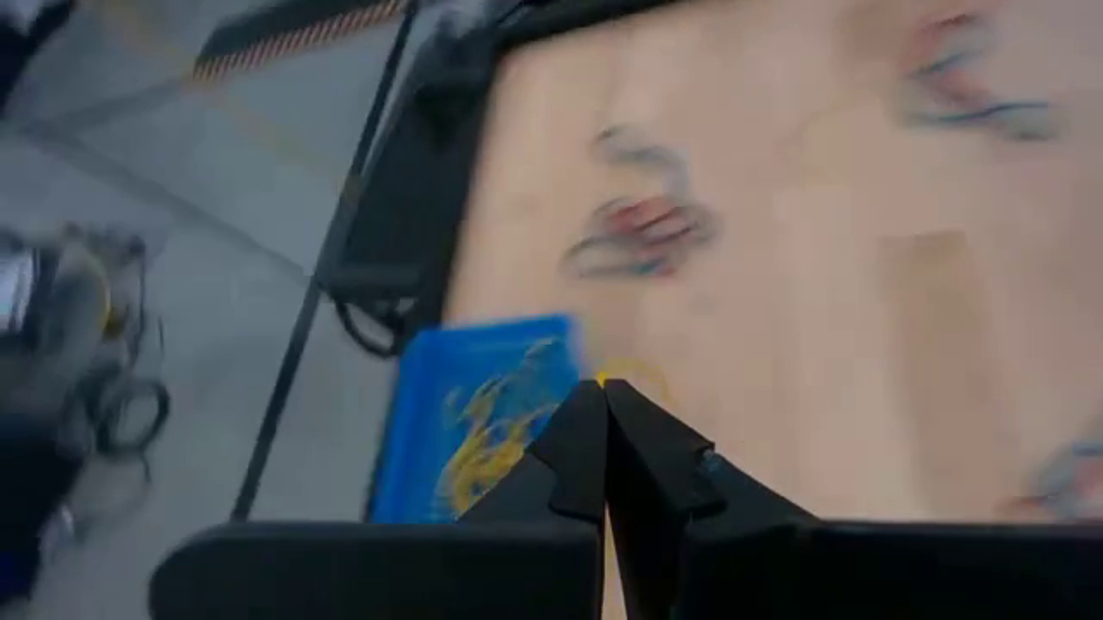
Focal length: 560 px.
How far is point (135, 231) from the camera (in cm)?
250.3
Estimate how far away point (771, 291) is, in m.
0.349
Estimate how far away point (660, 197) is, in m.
0.415
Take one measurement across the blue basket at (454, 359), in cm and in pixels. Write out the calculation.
Real span ≈ 14.2 cm
Opposite edges: (374, 492), (535, 319)
Span in pixels = √((535 − 374)² + (492 − 319)²) = 236 px
